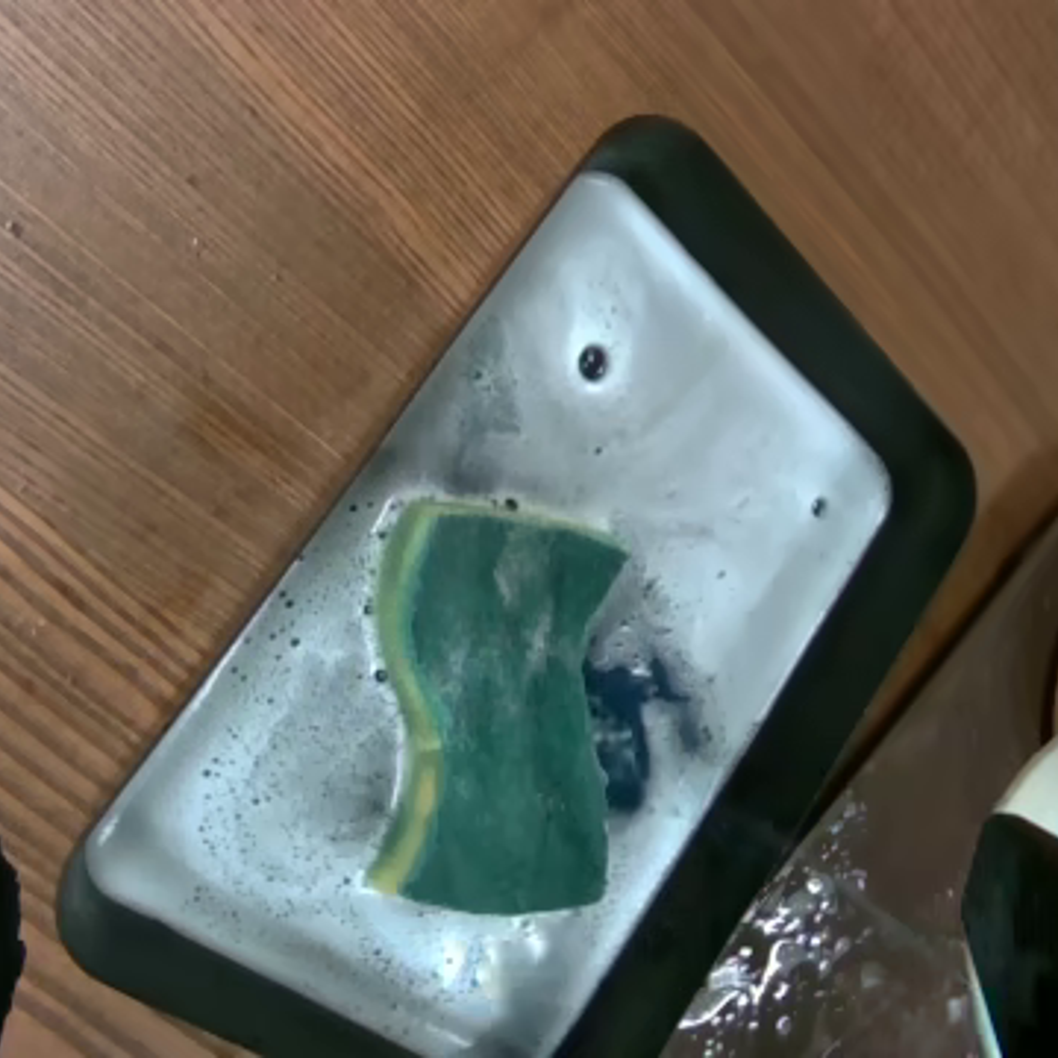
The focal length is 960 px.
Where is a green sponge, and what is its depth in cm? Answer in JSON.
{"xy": [495, 574], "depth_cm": 26.4}
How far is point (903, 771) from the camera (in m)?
0.376
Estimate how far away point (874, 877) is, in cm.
37.5
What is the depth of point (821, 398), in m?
0.342
